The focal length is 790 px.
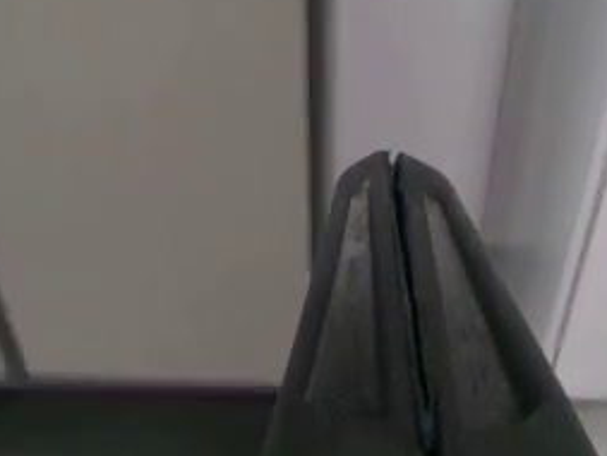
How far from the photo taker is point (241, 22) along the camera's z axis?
0.453 m

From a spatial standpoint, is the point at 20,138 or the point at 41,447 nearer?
the point at 20,138

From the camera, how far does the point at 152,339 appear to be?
0.638 meters

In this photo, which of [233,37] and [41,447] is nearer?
[233,37]

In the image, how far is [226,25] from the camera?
0.455 meters

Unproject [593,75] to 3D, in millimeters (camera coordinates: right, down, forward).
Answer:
(176, -92, 470)

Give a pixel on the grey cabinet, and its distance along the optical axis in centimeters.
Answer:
(94, 58), 47.4 centimeters

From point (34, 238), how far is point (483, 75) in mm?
426

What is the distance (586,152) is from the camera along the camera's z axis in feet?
1.651

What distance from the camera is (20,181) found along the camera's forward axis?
1.761 ft

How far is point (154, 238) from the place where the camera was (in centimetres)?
56.7

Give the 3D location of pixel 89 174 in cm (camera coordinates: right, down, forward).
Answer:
(-14.1, -3.6, 53.1)

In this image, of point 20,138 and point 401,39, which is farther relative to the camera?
point 401,39

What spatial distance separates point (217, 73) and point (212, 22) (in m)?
0.033

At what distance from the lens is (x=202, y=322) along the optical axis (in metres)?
0.623

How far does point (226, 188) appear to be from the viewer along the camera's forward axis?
1.752 feet

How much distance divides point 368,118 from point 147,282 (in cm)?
29.7

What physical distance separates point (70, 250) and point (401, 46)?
34.9 centimetres
